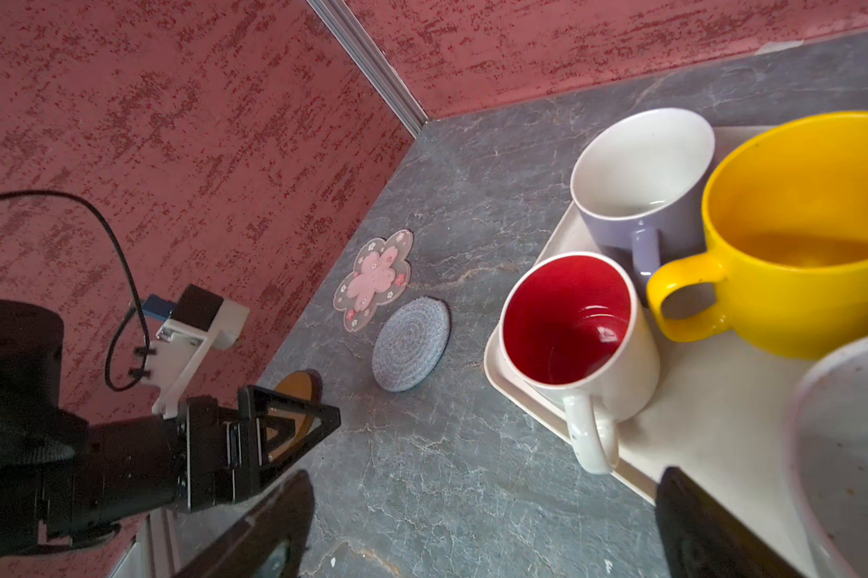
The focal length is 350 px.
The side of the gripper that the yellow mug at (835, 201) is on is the right.
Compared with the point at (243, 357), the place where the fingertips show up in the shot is lower.
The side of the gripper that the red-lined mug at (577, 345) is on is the right.
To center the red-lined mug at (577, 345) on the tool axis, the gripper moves 78 mm right and 68 mm down.
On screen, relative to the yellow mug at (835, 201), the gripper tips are lower.
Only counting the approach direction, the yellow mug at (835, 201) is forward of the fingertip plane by 119 mm.
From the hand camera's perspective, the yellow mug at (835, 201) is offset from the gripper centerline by 44 mm up.
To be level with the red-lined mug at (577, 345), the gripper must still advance 160 mm.
